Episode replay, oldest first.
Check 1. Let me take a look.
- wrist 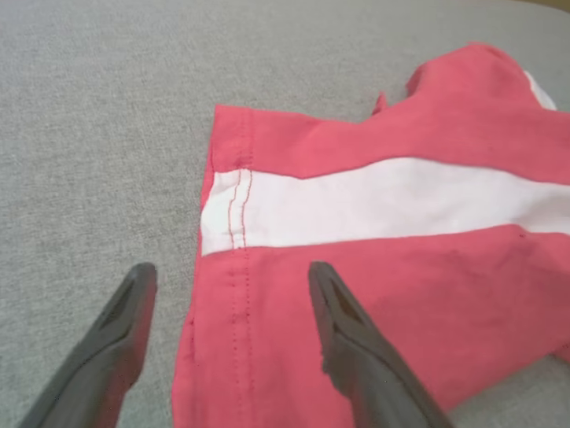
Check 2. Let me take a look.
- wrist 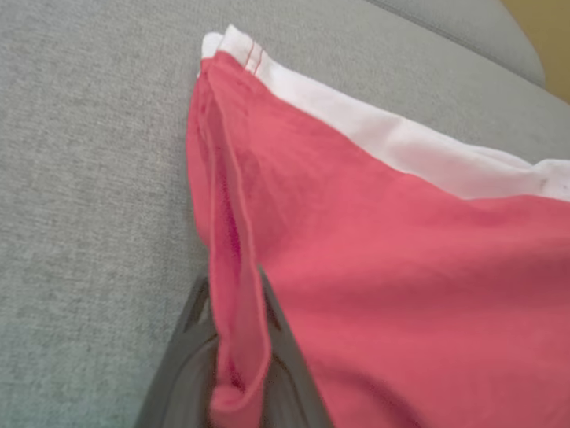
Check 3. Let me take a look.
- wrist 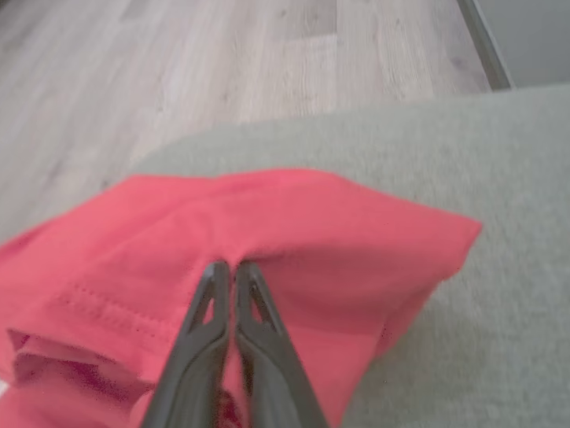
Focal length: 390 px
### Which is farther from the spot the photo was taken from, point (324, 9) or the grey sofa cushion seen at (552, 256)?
Point (324, 9)

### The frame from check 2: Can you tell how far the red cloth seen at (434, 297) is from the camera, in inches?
5.5 inches

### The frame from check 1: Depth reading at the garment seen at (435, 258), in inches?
5.2 inches

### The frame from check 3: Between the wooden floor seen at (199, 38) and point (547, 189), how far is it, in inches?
44.3 inches

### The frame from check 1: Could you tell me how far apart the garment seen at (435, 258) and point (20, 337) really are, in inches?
5.5 inches

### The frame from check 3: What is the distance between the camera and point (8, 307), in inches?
6.0 inches

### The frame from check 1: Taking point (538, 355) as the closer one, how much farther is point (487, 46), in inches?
3.1 inches

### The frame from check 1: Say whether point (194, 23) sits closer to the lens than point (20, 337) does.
No

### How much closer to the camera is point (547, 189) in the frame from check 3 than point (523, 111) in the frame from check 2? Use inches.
5.7 inches

